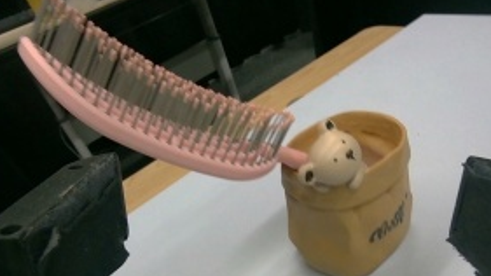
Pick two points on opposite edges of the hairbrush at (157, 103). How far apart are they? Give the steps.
True size ≈ 10.9 cm
Edges: (29, 37), (275, 165)
Apparent size = √((275 − 29)² + (165 − 37)²) = 277 px
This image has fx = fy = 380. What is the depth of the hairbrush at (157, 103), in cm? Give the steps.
Depth = focal length × true size / apparent size = 380 × 10.9 / 277 = 15.0 cm
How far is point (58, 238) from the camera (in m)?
0.07
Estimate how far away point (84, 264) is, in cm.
8.0
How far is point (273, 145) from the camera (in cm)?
17.6
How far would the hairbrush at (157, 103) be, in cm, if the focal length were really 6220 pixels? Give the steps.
Depth = focal length × true size / apparent size = 6220 × 10.9 / 277 = 244.8 cm
